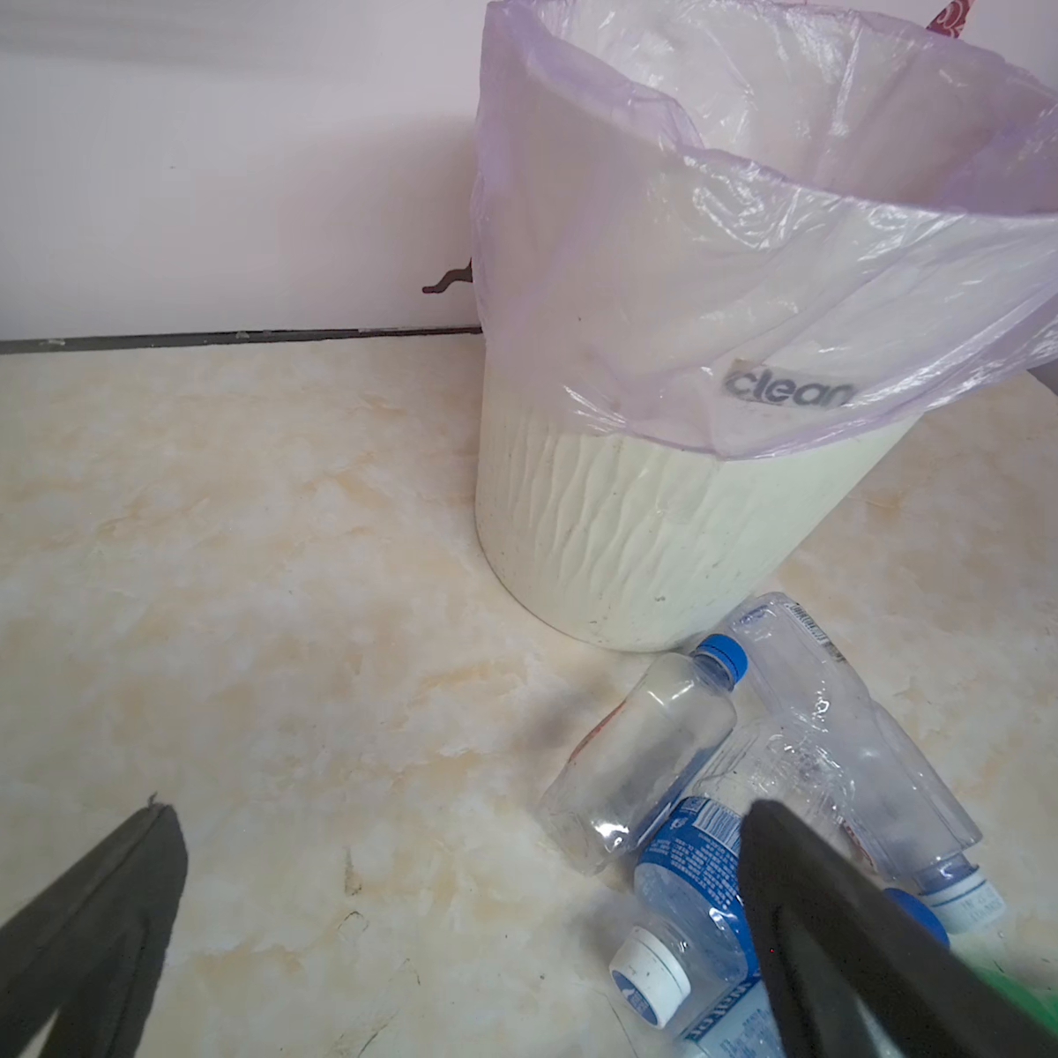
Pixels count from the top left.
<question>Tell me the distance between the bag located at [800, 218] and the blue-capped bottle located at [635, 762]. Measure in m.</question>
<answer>0.251</answer>
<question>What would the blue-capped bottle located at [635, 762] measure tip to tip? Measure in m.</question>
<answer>0.165</answer>
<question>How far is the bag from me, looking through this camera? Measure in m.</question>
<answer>0.180</answer>
